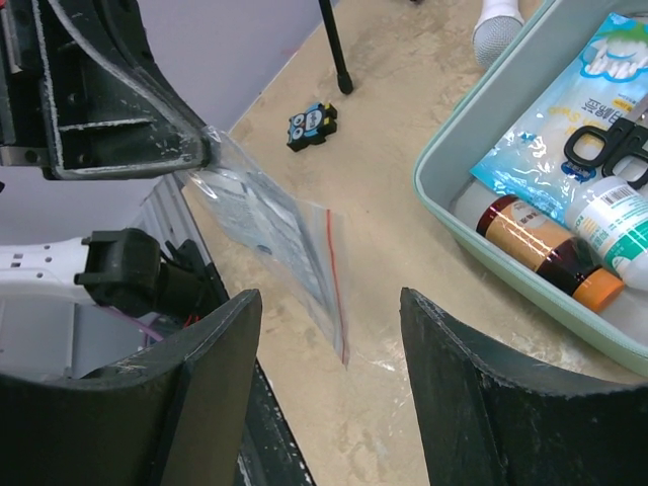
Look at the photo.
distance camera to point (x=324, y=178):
19.4 inches
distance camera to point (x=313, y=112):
20.5 inches
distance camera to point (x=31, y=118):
7.7 inches
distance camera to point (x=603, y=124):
11.9 inches
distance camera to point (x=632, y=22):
12.7 inches
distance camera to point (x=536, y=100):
13.3 inches
